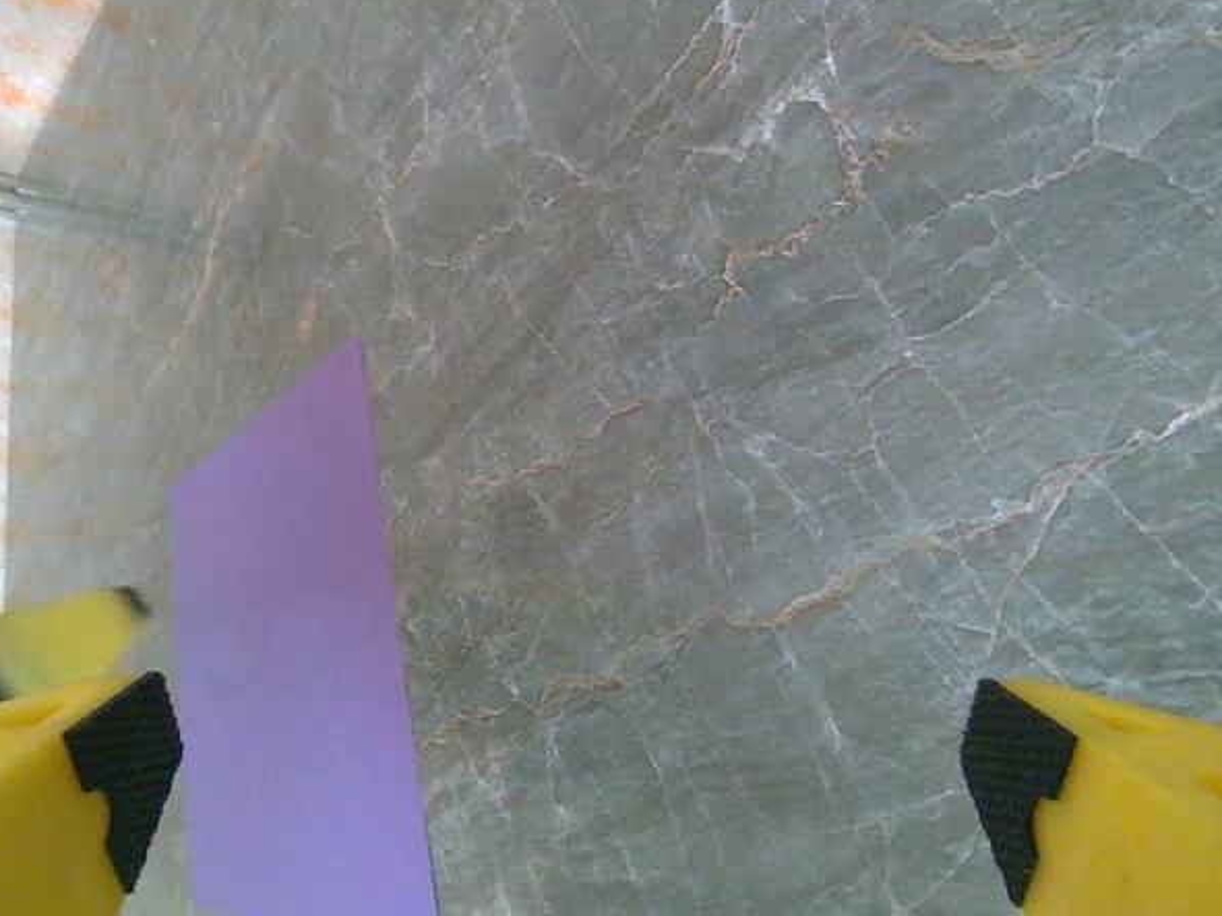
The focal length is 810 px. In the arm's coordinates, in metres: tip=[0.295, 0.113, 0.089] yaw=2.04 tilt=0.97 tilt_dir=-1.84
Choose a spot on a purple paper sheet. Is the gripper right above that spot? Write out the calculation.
Purple paper sheet: at (300, 759)
Where the gripper would land: (877, 647)
Offset right in the picture ≈ -0.217 m
Offset up in the picture ≈ -0.063 m
Picture right, in the arm's axes = (cos(yaw), sin(yaw)) = (cos(2.04), sin(2.04)) = (-0.452, 0.892)
Picture up, in the arm's axes = (-sin(yaw), cos(yaw)) = (-0.892, -0.452)
Move = offset right × picture right + offset up × picture up = -0.217 × (-0.452, 0.892) + (-0.063) × (-0.892, -0.452) = (0.154, -0.165) m
New position = tip + move = (0.295, 0.113) + (0.154, -0.165) = (0.449, -0.052) m
Length of the move = √(0.154² + (-0.165)²) = 0.226 m
Lined up (within 0.02 m)? 0.226 ≥ 0.02, so no
